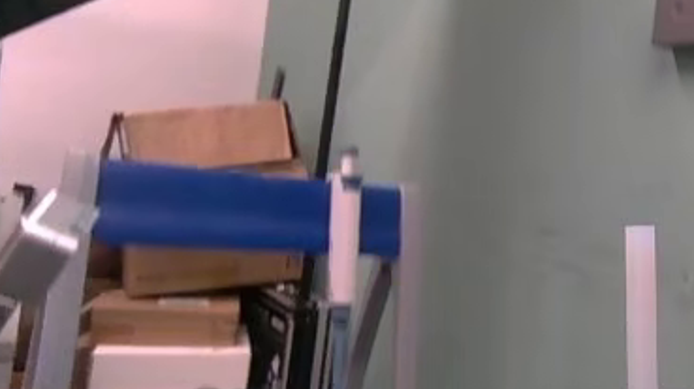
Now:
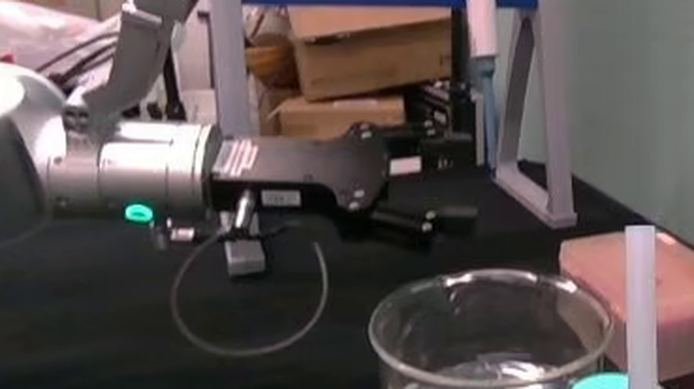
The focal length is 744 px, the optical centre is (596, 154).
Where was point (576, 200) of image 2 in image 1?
out of view
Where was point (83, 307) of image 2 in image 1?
out of view
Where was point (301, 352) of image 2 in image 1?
out of view
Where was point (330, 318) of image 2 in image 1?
out of view
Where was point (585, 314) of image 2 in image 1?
out of view
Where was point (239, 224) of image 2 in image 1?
out of view
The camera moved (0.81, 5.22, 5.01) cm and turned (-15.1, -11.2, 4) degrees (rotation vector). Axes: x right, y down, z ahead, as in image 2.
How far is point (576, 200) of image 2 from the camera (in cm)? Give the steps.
Match in image 1: out of view, so can't triangulate
Depth by eye ≈ 80.0 cm
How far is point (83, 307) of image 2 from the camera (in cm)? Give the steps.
Match in image 1: out of view, so can't triangulate
Depth by eye ≈ 53.1 cm
